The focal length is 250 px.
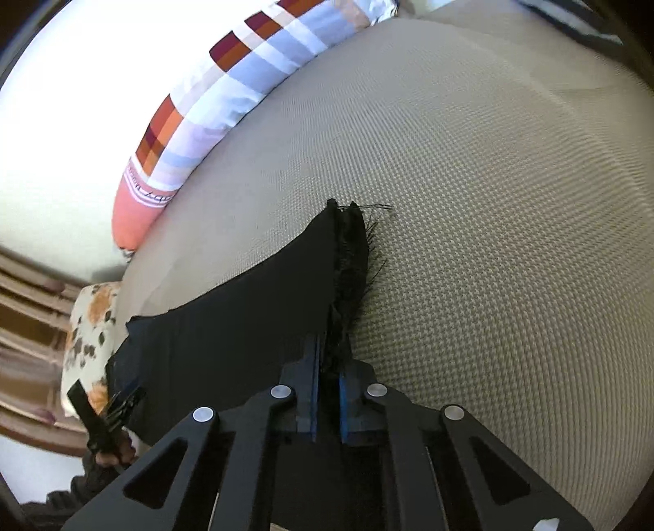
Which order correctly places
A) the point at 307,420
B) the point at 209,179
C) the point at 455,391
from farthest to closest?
the point at 209,179 > the point at 455,391 > the point at 307,420

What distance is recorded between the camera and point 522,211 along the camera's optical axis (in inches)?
3.54

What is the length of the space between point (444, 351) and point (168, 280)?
0.39 metres

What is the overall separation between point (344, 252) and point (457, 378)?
0.09 meters

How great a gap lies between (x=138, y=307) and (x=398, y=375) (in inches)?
22.24

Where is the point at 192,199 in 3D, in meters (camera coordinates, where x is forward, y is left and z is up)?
(0.378, 0.229, 0.135)

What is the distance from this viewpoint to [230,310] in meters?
0.19

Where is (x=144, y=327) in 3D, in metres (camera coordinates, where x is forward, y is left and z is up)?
(0.351, 0.316, -0.087)

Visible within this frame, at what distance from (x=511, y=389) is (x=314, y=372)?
0.08m

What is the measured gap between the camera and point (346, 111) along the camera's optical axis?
191 millimetres

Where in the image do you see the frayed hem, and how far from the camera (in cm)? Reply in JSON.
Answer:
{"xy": [348, 253], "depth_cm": 13.4}

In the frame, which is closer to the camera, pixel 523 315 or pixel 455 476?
pixel 455 476

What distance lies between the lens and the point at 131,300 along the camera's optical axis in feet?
1.73

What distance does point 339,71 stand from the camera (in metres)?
0.23

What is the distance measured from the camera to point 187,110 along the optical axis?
0.989ft

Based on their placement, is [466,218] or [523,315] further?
[466,218]

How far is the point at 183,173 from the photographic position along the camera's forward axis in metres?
0.43

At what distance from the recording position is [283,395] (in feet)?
0.26
